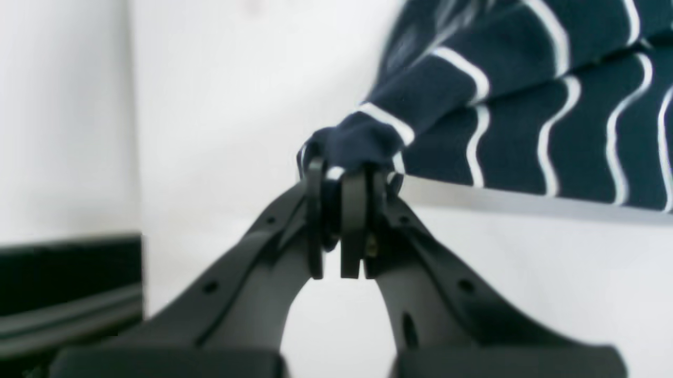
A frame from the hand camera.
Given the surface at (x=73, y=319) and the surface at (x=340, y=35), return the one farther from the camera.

the surface at (x=73, y=319)

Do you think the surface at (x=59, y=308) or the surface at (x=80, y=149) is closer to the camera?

the surface at (x=80, y=149)

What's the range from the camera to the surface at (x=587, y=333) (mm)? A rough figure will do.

193 mm

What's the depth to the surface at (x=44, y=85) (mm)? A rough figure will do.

377 mm

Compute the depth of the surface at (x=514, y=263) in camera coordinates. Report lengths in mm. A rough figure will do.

209 mm

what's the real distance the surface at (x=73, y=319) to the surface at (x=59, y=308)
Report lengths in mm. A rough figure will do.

48 mm

